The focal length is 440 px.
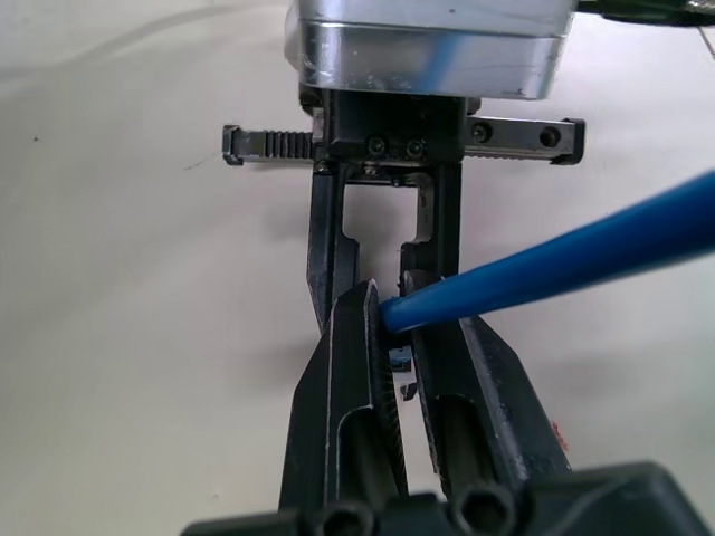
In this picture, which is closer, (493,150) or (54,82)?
(493,150)

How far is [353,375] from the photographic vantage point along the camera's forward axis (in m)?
0.068

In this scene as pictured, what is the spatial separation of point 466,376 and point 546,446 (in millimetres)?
14

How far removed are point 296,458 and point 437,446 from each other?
0.79 inches

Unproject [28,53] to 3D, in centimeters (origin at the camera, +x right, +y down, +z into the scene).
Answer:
(-15.2, -10.1, 20.5)

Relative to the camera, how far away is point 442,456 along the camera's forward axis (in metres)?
0.062

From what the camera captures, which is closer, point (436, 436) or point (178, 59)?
point (436, 436)

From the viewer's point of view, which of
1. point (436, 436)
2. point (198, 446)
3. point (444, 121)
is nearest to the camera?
point (436, 436)

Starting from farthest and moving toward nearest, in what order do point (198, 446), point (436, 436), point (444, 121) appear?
1. point (198, 446)
2. point (444, 121)
3. point (436, 436)

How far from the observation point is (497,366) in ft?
0.221

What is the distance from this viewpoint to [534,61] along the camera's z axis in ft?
0.246

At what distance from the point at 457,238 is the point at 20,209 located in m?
0.180

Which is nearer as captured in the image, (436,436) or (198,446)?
(436,436)

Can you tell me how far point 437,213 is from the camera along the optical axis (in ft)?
0.422

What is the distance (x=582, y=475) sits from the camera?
4.8cm

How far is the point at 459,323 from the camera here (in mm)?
75

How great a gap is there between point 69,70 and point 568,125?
21.6 centimetres

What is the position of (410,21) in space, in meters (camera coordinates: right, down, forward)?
(0.010, -0.040, 0.071)

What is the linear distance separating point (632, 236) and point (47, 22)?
26.9 centimetres

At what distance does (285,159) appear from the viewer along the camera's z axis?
148 mm

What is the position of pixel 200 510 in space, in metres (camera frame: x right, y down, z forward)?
(-0.055, 0.088, 0.158)

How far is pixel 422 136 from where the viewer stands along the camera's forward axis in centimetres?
11.9

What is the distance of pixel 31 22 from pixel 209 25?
0.084 metres
